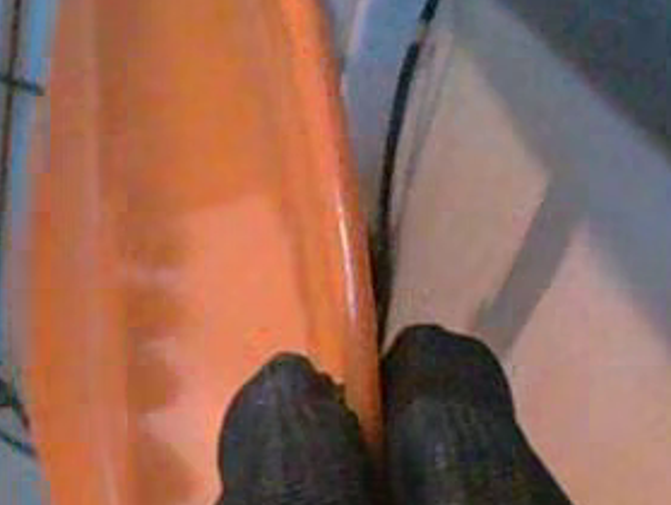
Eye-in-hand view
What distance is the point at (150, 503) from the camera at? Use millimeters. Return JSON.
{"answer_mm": 212}
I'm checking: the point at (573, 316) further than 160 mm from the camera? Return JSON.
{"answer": true}
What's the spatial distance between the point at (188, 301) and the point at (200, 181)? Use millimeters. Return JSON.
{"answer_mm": 25}
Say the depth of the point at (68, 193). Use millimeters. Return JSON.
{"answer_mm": 235}
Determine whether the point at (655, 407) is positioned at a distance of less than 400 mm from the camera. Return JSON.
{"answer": true}
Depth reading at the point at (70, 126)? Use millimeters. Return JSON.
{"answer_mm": 228}
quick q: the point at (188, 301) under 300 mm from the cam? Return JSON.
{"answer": true}
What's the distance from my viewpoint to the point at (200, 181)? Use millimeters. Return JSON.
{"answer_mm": 185}
